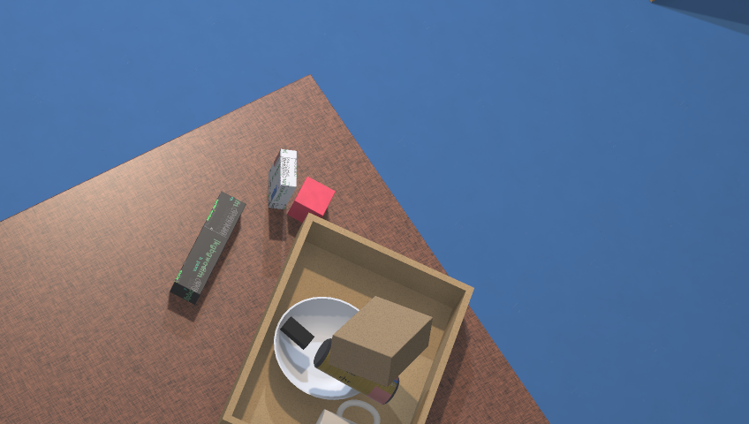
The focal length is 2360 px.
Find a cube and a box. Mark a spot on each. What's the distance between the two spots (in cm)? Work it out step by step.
Cube: at (311, 200), depth ≈ 389.8 cm
Box: at (380, 341), depth ≈ 369.0 cm
Gap in the image plane ≈ 24.9 cm
Depth gap = 389.8 − 369.0 = 20.8 cm
Total distance = √(gap in the image plane² + depth gap²) = √(24.9² + 20.8²) = 32.4 cm
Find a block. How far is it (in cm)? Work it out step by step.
Location: (297, 333)
Edges: (285, 323), (309, 343)
Apparent size = √((309 − 285)² + (343 − 323)²) = 31 px
True size ≈ 5.0 cm
Distance = focal length × true size / apparent size = 2360 × 5.0 / 31 = 380.6 cm
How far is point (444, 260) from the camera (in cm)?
506.3
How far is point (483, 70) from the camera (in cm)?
530.6
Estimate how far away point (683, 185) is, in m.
5.318
